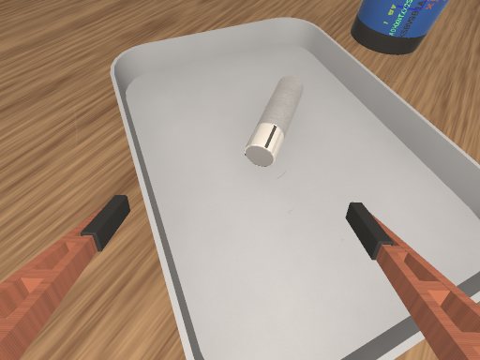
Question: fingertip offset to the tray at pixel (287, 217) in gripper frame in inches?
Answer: right: 1.0, then down: 0.5, then forward: 0.4

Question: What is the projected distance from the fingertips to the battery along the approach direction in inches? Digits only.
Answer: 1.7

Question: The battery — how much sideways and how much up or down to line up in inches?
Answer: right: 0.8, then up: 1.1

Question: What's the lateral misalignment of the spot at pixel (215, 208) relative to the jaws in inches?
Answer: left: 0.5

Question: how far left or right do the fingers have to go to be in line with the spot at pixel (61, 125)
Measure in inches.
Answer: left: 4.6

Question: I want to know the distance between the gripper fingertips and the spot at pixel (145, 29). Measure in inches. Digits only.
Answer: 8.2

